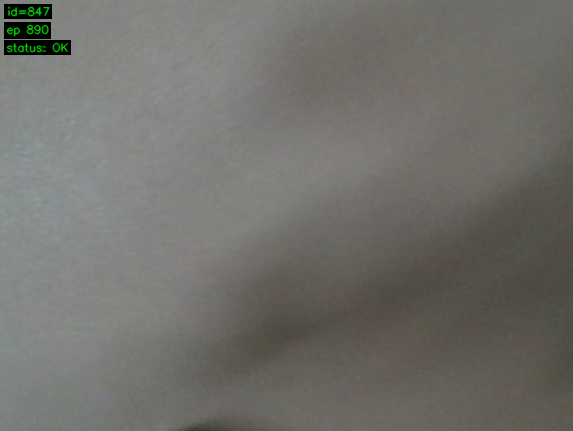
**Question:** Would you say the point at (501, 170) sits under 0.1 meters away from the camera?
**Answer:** Nope.

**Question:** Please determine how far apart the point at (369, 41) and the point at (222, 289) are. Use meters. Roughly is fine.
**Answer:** Close to 0.08 meters.

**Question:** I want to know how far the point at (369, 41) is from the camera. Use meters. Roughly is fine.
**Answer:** About 0.20 meters from the camera.

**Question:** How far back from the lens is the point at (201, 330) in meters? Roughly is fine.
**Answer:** The camera is 0.22 meters from the point at (201, 330).

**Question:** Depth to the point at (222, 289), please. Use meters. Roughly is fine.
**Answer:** Close to 0.21 meters.

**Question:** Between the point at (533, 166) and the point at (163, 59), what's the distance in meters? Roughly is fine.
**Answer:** Looks like 0.10 meters.

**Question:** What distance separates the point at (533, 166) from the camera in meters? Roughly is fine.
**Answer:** Somewhere near 0.20 meters.

